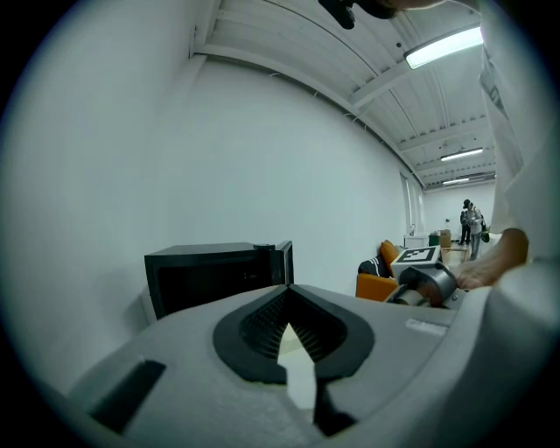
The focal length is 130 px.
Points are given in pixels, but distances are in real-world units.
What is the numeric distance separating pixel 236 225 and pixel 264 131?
2.483 feet

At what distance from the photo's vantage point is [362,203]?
148.0 cm

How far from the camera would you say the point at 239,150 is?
2.670 feet

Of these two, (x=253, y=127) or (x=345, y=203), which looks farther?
(x=345, y=203)

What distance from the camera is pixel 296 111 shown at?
1.089 metres

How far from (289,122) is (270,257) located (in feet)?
3.936

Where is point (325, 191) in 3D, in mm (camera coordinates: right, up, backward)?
(406, 294, -1169)

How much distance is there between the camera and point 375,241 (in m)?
1.612

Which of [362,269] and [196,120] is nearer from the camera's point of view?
[196,120]

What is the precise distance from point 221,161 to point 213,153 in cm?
7.9

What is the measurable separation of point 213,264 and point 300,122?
138.8cm

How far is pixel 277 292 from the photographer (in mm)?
94

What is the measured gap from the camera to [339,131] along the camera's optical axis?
138.7 centimetres

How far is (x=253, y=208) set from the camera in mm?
840

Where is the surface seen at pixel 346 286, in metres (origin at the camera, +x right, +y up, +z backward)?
(0.707, -0.695, -1.276)

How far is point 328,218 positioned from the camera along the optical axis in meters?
1.163

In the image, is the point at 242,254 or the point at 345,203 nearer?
the point at 242,254
